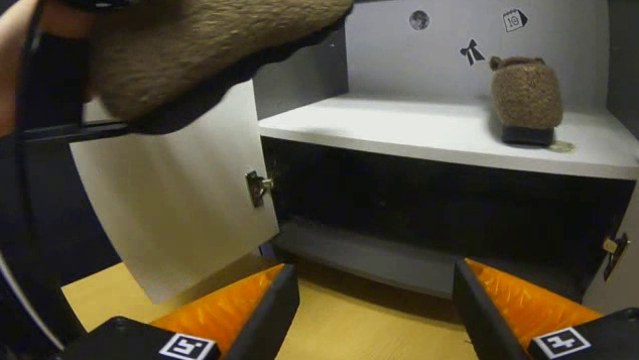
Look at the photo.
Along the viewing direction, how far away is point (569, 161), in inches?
8.6
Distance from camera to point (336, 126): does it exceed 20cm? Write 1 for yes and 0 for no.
1
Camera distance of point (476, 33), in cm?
43.6
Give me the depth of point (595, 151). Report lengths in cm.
22.4
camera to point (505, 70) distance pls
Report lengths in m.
0.251
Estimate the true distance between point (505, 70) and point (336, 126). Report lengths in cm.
22.1
